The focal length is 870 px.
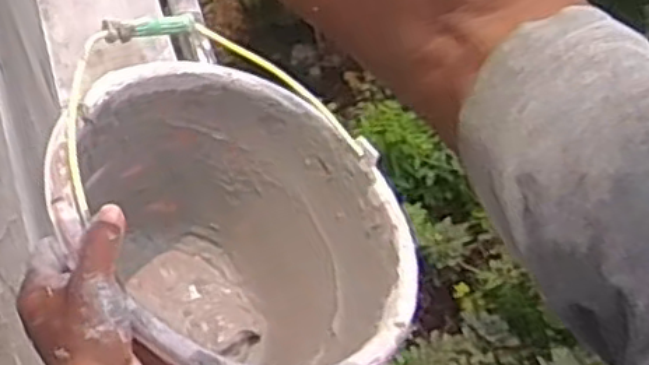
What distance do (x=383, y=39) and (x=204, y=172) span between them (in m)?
0.441

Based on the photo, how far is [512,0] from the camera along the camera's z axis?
0.313m

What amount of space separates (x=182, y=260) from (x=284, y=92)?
18.7cm

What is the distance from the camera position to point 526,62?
290 millimetres

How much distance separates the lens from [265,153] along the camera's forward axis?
28.40 inches

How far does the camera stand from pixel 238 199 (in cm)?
74.8

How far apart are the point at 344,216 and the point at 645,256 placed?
45.0 cm

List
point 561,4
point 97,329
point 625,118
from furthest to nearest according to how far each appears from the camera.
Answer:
1. point 97,329
2. point 561,4
3. point 625,118

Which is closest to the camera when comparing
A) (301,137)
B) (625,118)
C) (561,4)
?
(625,118)

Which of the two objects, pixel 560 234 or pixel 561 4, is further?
pixel 561 4

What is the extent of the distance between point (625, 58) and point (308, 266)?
1.547 feet

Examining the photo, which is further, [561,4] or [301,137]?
[301,137]

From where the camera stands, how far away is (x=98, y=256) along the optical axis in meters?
0.506

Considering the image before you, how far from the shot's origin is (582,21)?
0.978 feet

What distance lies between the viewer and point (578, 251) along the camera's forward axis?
0.276 m

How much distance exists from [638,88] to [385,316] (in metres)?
0.373

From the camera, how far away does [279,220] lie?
0.741 metres

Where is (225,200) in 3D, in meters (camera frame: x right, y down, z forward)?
(-0.086, 0.016, 0.751)

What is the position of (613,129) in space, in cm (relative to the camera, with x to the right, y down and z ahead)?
(8.4, -1.6, 27.1)

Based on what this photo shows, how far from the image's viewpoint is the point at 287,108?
27.50 inches

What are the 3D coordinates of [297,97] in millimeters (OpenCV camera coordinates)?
(-22, -68, 694)

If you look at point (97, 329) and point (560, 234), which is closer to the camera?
point (560, 234)

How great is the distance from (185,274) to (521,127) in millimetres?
523
